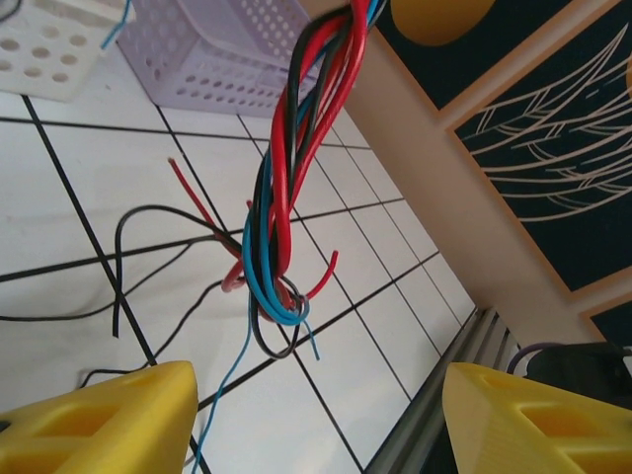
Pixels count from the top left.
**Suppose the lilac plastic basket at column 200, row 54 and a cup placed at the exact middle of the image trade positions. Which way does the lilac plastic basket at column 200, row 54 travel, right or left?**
Right.

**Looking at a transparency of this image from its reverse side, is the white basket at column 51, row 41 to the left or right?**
Right.

